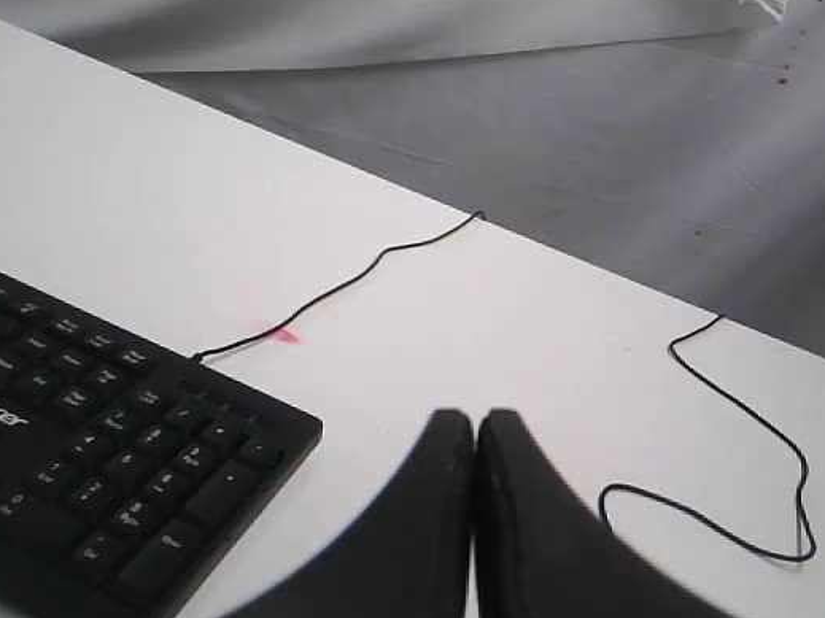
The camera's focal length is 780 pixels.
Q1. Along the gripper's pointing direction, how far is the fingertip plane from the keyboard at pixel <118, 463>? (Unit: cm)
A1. Approximately 18.0 cm

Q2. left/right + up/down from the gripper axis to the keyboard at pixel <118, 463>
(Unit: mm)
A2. 142 mm left and 107 mm down

